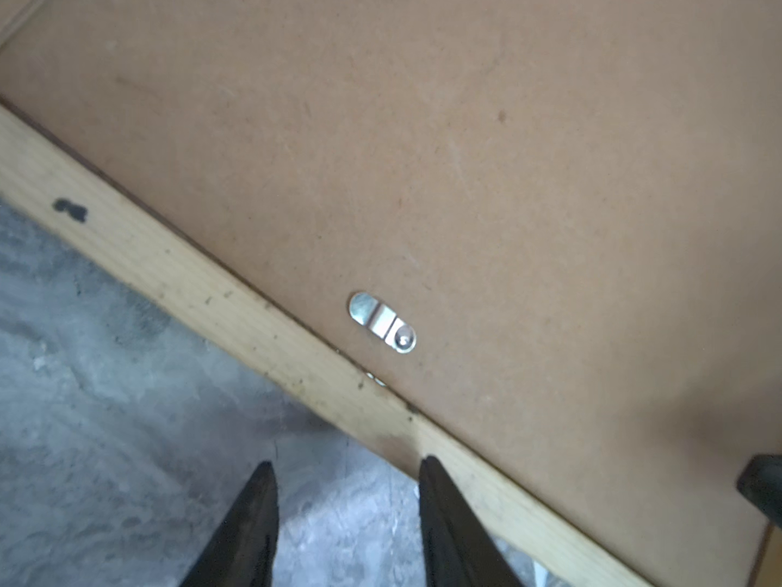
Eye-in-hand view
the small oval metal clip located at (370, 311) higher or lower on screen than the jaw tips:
higher
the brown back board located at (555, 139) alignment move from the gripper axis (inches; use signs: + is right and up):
[2.8, 2.7]
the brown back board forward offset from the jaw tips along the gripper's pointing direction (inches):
2.7
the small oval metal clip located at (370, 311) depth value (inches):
4.1
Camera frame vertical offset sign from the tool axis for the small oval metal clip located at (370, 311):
up
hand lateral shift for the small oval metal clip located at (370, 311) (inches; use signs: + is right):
0.3
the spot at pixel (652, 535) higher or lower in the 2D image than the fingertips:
lower
